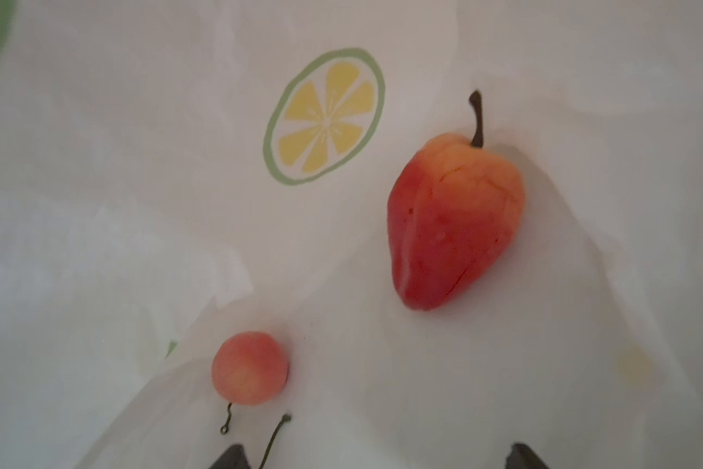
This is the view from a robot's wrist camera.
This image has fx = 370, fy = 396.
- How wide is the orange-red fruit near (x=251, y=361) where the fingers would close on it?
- 41 mm or so.
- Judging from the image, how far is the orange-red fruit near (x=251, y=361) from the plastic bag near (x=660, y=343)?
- It comes to 182 mm.
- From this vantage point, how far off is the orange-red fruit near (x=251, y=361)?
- Approximately 200 mm.
